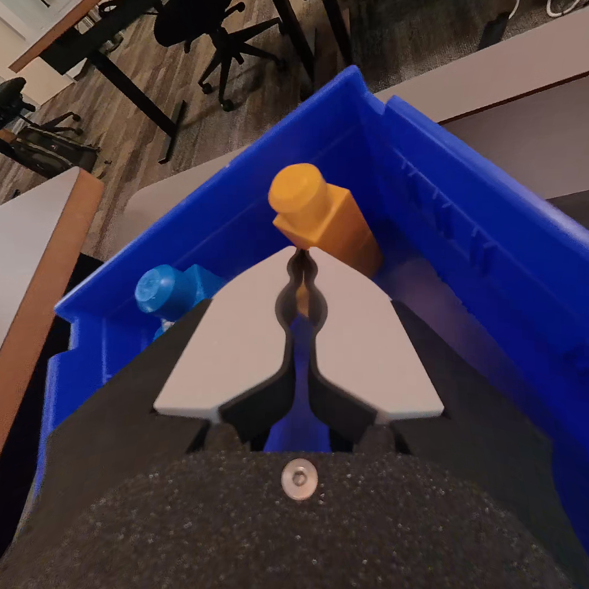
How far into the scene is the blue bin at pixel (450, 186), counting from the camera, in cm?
Roughly 10.9 cm.
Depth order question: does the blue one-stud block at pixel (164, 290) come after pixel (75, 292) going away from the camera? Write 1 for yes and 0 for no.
0
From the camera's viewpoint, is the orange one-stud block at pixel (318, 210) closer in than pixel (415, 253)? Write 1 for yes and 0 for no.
1
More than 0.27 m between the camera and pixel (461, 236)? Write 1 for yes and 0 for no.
0
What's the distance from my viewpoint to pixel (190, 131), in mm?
It's about 1900 mm away.
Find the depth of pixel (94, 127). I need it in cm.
About 279.7 cm from the camera.
